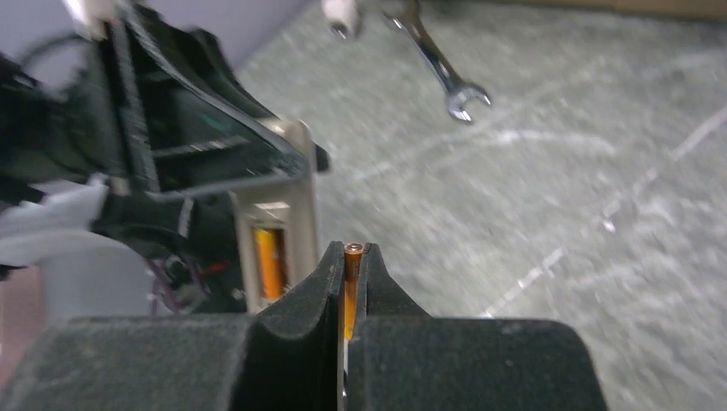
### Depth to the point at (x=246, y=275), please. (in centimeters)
22.2 cm

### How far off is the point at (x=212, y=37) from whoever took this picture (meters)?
0.233 m

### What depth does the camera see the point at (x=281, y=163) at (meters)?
0.191 m

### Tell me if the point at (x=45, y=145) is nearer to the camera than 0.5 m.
yes

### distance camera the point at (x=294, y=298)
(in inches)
3.5 in

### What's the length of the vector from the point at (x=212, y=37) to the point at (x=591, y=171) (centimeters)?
31.7 cm

